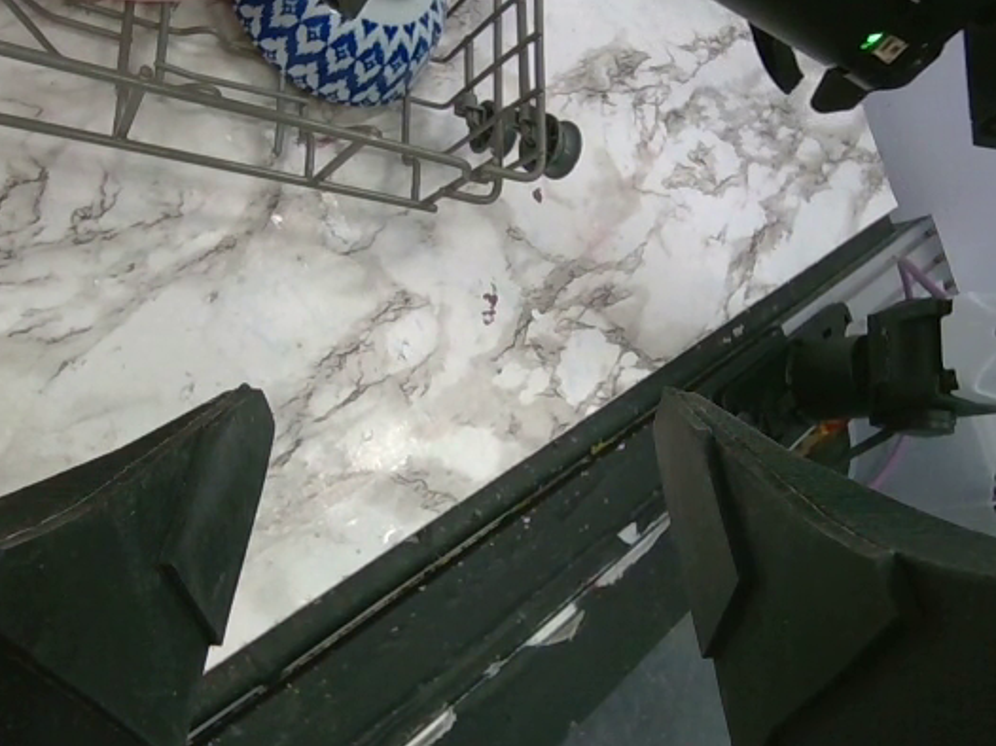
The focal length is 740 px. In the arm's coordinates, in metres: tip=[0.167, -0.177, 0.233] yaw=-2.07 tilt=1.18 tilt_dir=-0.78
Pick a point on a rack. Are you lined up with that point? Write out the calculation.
Rack: pixel (474, 127)
Where the gripper would land if it went straight down: (191, 448)
Error right in the picture ≈ 0.126 m
Error up in the picture ≈ 0.177 m
Picture right, in the arm's axes = (cos(yaw), sin(yaw)) = (cos(-2.07), sin(-2.07)) = (-0.479, -0.878)
Picture up, in the arm's axes = (-sin(yaw), cos(yaw)) = (0.878, -0.479)
Move = error right × picture right + error up × picture up = 0.126 × (-0.479, -0.878) + 0.177 × (0.878, -0.479) = (0.095, -0.195) m
Target = tip + move = (0.167, -0.177) + (0.095, -0.195) = (0.262, -0.372) m
Length of the move = √(0.095² + (-0.195)²) = 0.217 m
Lined up (within 0.02 m)? 0.217 ≥ 0.02, so no
